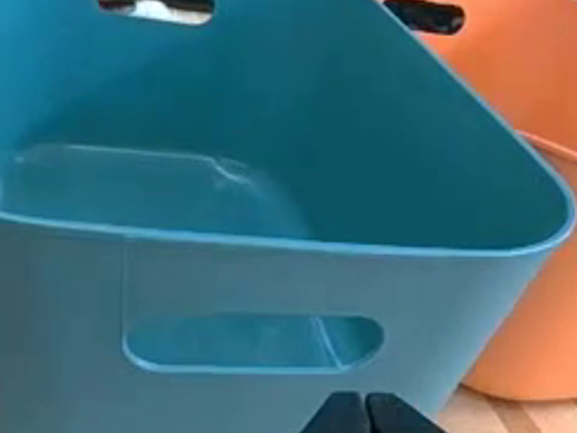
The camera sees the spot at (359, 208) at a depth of 13.6 inches.
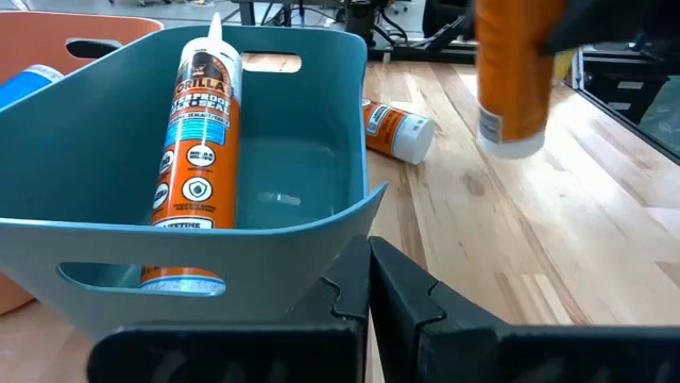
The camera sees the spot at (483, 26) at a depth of 8.2 inches.
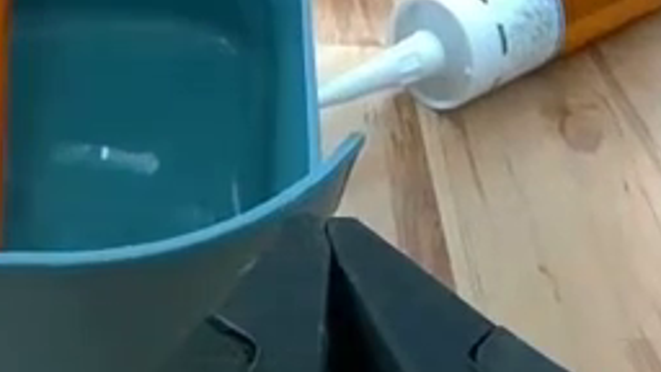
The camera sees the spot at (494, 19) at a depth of 13.9 inches.
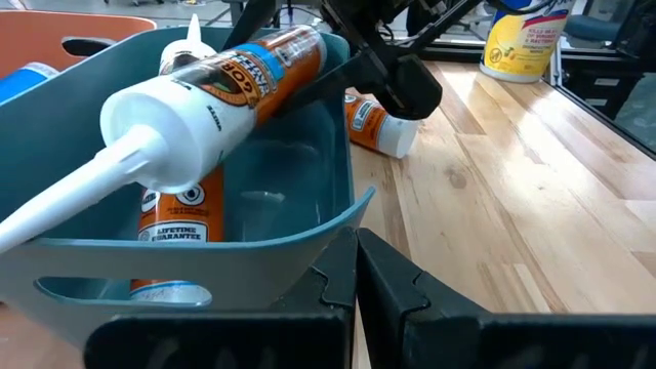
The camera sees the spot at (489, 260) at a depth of 10.5 inches.
